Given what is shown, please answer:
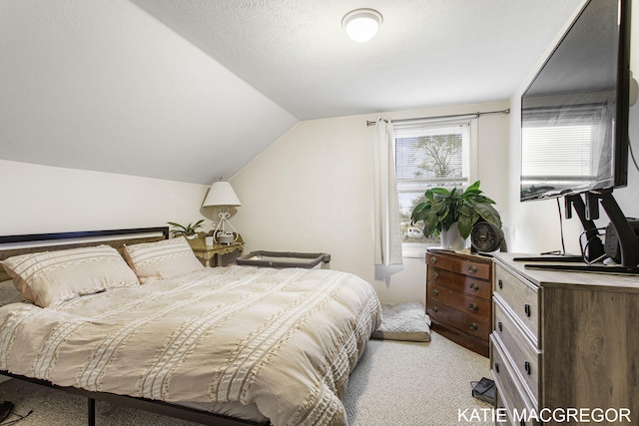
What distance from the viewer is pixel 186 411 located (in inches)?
51.7

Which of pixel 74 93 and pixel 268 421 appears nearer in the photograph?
pixel 268 421

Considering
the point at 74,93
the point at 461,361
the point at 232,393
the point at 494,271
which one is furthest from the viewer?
the point at 461,361

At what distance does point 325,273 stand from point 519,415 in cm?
167

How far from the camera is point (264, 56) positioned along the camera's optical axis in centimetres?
221

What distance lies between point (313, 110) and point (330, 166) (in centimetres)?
70

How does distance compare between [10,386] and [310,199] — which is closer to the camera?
[10,386]

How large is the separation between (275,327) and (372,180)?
245 cm

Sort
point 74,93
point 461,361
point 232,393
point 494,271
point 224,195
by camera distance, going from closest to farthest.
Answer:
point 232,393 < point 494,271 < point 74,93 < point 461,361 < point 224,195

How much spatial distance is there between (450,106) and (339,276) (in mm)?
2291

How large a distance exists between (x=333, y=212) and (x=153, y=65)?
2.36 meters

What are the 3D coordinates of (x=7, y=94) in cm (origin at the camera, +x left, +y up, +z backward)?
(178, 68, -170)

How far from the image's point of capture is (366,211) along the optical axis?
3.58 metres

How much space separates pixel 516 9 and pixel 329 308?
2.06 meters

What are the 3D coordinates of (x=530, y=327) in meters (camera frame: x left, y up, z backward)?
(-0.70, -0.38, -0.98)

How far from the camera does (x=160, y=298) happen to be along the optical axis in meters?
1.93

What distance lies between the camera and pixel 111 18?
163 centimetres

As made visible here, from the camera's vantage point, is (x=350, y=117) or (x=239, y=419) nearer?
(x=239, y=419)

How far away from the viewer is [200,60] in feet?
7.18

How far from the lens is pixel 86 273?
2037 millimetres

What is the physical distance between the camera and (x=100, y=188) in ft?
8.63

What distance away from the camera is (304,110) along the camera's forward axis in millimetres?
3418

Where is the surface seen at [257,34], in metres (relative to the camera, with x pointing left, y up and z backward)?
(0.40, 1.16, -1.93)
